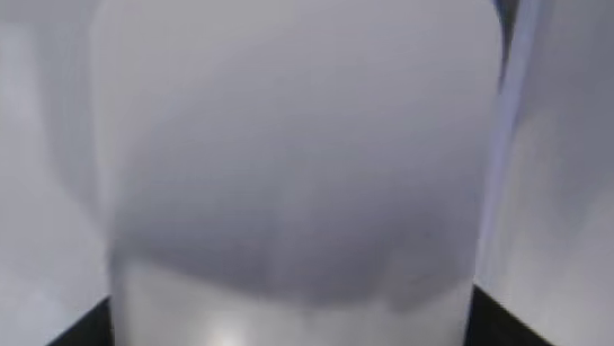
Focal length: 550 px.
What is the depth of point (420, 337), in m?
0.100
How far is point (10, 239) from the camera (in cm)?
11.6
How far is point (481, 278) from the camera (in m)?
0.146
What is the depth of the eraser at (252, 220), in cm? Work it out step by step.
Physical size ≈ 6.1 cm
Edges: (107, 220), (479, 220)
Apparent size = 479 − 107 = 372 px
Depth = focal length × physical size / apparent size = 550 × 6.1 / 372 = 9.0 cm
